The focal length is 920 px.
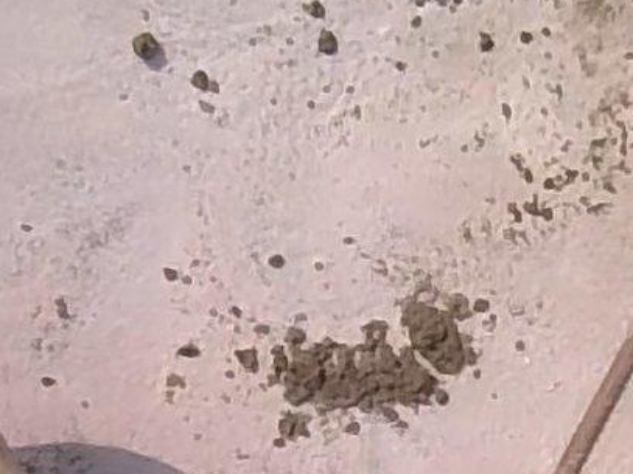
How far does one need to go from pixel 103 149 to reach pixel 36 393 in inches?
4.90

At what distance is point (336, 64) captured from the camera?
1.581ft

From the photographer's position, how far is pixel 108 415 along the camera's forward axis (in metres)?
0.453

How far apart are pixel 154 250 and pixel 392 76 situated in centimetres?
15.1

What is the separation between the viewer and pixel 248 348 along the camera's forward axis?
45.8cm

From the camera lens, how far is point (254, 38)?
486 mm

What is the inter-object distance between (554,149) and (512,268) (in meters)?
0.067

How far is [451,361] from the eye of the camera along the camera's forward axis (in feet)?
1.480

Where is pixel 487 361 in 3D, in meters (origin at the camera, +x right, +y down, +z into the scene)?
(0.087, 0.063, 0.456)

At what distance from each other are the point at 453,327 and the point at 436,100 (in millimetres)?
119

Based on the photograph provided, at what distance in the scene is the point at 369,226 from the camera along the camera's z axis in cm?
46.8

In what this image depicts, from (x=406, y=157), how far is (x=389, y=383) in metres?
0.116

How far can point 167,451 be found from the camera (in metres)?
0.451

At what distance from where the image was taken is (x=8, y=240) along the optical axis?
0.470m

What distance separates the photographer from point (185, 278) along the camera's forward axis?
464mm

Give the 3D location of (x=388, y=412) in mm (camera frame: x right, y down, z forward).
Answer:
(35, 87, 451)

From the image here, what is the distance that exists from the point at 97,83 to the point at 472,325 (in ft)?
0.740

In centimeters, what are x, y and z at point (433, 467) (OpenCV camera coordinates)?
(5.8, 11.4, 44.8)
